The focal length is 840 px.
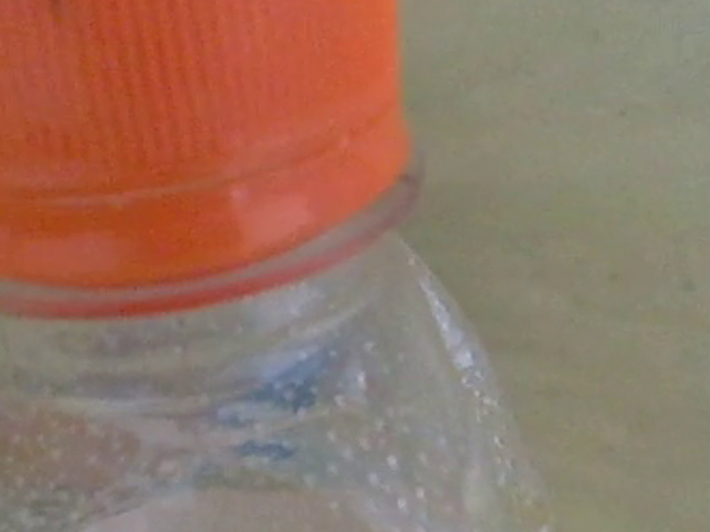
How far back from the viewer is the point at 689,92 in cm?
38.9

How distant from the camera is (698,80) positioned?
0.392 meters

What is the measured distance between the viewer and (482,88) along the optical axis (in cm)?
36.8

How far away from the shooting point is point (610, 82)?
38.8 centimetres

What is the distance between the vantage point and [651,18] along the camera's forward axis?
1.311 ft

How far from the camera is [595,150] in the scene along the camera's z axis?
37.2 centimetres
